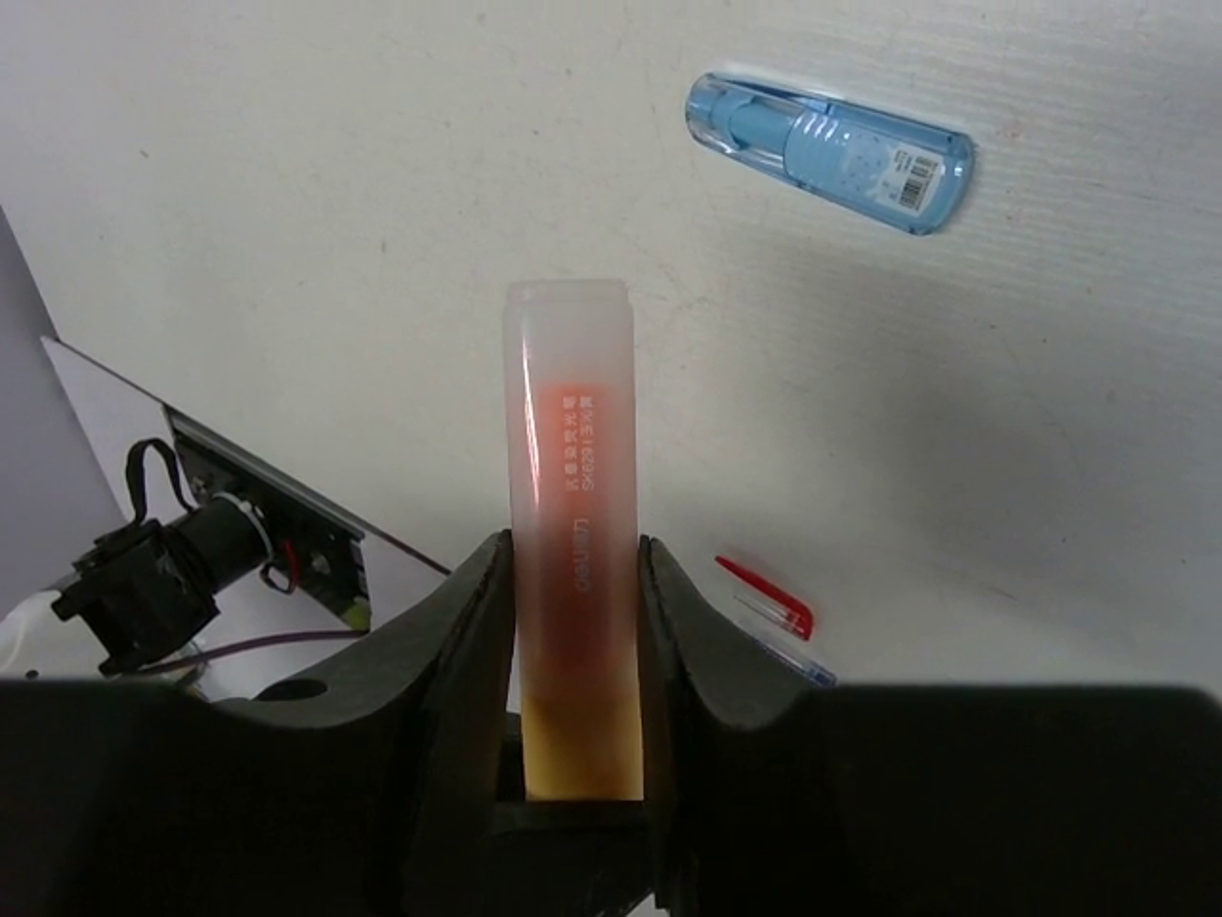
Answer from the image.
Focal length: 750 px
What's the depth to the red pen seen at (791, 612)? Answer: In camera coordinates, the red pen seen at (791, 612) has a depth of 319 millimetres.
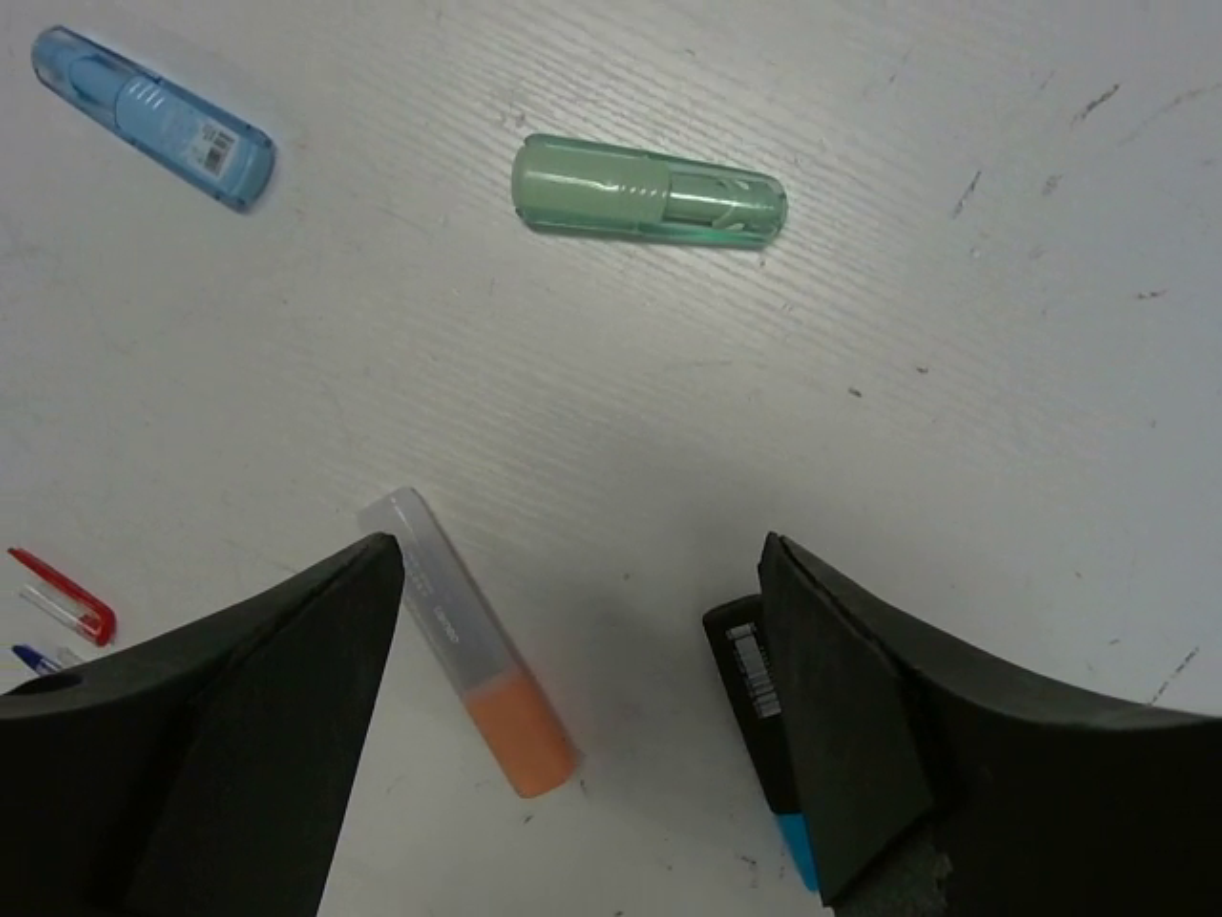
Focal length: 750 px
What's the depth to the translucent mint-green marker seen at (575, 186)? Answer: In camera coordinates, the translucent mint-green marker seen at (575, 186) has a depth of 230 millimetres.
